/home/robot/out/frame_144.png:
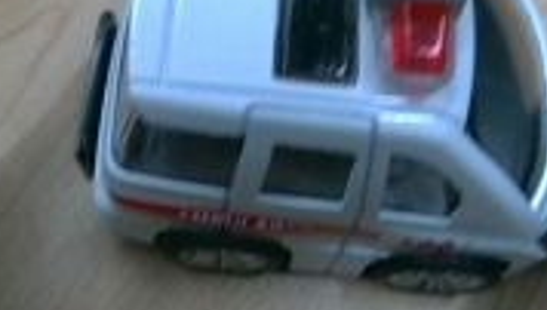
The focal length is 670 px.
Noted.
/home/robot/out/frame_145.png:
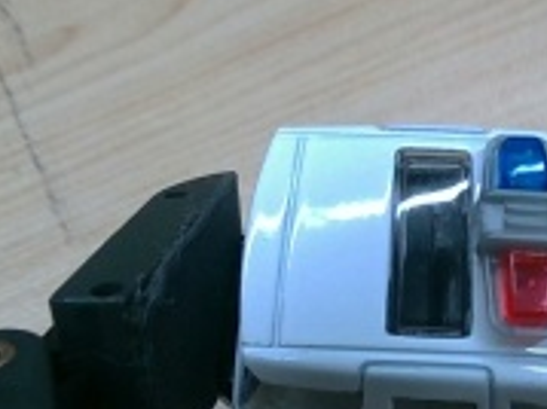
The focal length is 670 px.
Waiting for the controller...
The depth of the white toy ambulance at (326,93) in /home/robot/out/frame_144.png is 8cm.
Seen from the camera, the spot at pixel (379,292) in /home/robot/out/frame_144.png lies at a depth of 10cm.
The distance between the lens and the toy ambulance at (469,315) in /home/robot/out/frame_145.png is 8cm.
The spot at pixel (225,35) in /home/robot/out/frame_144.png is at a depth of 8cm.
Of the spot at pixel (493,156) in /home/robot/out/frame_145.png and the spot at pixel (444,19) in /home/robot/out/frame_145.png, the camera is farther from the spot at pixel (444,19) in /home/robot/out/frame_145.png.
